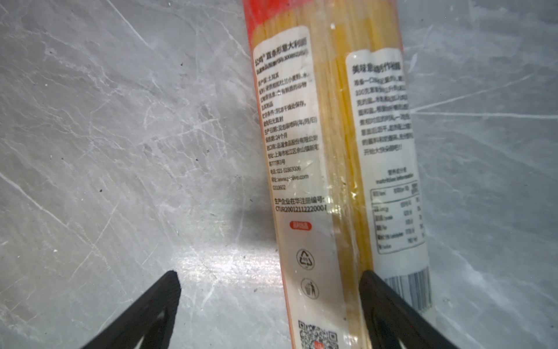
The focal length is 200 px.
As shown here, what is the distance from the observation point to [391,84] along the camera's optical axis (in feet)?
0.317

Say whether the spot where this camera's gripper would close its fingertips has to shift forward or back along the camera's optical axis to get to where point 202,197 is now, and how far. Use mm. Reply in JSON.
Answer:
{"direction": "forward", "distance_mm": 46}

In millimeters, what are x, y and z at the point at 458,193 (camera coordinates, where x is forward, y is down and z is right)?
(120, 14, 115)

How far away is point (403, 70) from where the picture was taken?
10.1 cm

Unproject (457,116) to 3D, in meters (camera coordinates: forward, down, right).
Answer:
(0.119, -0.030, 0.113)

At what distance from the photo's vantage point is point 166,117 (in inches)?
5.57

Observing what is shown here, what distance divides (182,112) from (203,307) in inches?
5.23

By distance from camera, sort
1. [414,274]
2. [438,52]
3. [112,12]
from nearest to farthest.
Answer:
[414,274] → [438,52] → [112,12]

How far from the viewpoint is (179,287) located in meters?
0.093

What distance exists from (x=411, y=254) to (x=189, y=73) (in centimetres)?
16.9

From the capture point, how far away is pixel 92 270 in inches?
6.02

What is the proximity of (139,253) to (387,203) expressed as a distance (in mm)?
170

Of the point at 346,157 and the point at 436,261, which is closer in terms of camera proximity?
the point at 346,157

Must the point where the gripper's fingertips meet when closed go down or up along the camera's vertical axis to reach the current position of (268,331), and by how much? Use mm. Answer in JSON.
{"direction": "down", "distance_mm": 56}

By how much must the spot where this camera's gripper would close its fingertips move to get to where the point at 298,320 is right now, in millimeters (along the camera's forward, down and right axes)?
(20, 32, 16)

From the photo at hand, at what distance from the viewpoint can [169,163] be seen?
0.467 ft

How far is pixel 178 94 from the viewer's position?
0.459 feet

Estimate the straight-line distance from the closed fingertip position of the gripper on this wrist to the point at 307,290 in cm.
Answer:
2.8

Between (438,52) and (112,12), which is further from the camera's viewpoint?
(112,12)

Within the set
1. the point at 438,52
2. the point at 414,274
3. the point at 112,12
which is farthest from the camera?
the point at 112,12

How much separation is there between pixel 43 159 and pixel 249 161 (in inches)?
6.55

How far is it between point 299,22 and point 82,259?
21.9cm

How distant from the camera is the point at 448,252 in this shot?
12.2 centimetres

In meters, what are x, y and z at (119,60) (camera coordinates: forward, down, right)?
(0.144, -0.075, -0.113)

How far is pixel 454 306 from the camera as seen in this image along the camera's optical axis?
12.2 cm

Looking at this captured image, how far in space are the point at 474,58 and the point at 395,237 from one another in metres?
0.113

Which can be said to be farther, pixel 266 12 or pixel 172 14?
pixel 172 14
